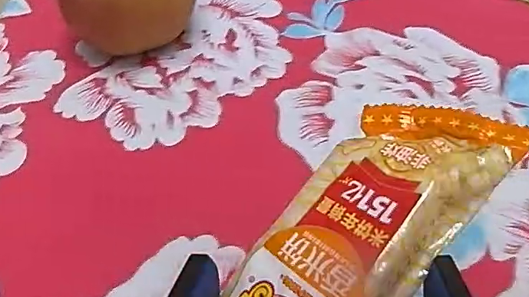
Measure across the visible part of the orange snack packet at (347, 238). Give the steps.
Real span ≈ 3.9 cm
Endpoints: (294, 198), (416, 290)
Span in pixels = √((416 − 294)² + (290 − 198)²) = 153 px
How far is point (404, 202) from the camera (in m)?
0.111
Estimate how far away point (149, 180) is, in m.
0.179
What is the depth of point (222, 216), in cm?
17.5
